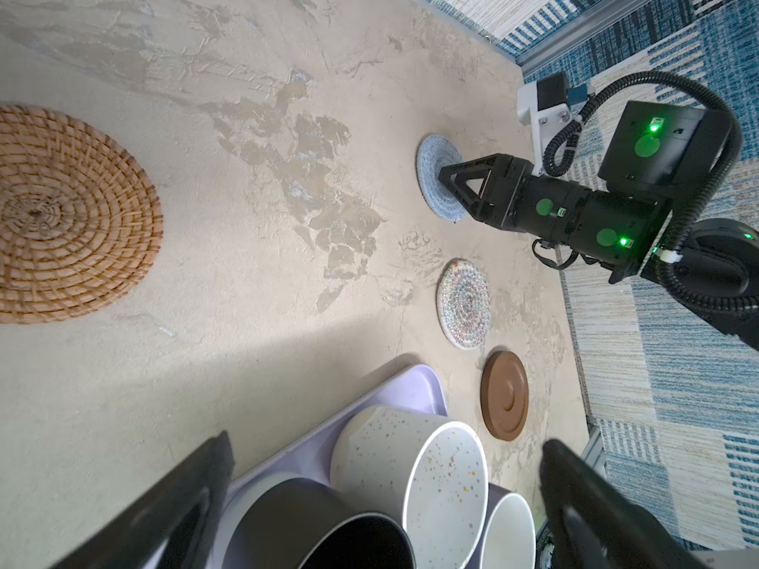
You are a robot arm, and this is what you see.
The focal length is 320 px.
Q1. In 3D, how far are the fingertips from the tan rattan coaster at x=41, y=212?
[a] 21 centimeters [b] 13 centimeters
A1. a

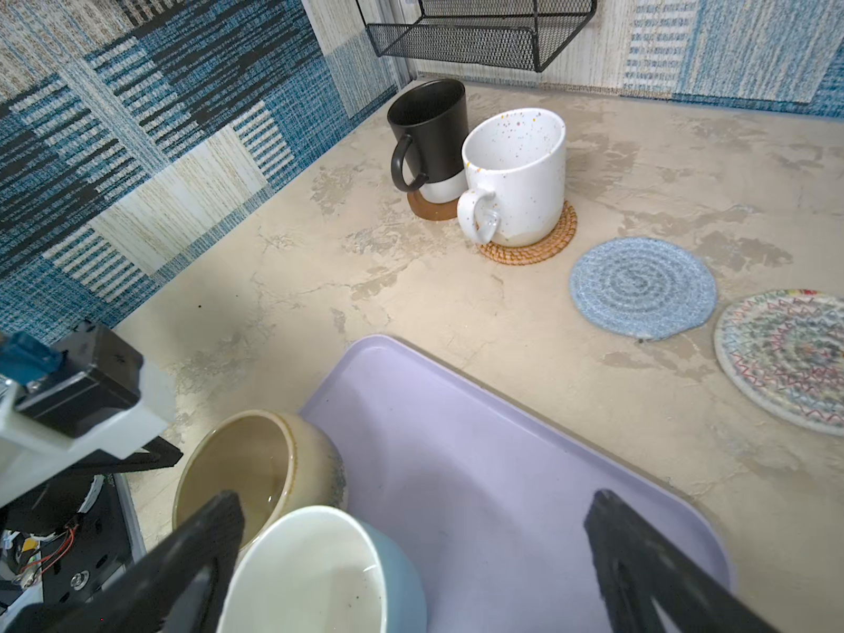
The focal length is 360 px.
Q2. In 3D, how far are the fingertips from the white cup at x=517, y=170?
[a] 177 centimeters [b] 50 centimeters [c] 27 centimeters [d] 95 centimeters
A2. c

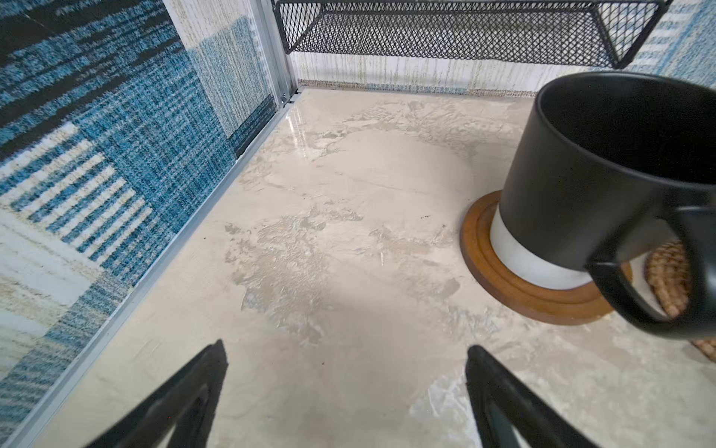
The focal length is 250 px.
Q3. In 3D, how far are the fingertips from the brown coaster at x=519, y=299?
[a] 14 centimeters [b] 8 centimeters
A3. a

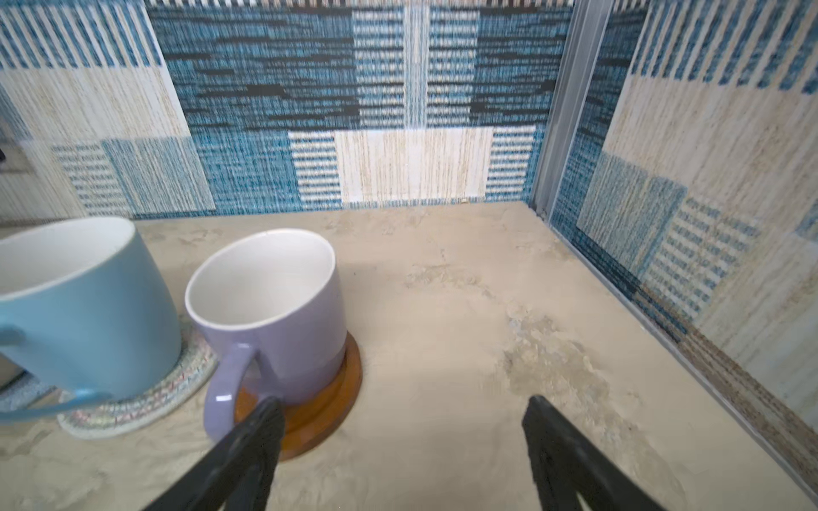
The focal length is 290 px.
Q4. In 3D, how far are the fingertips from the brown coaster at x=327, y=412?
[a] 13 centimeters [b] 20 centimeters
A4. a

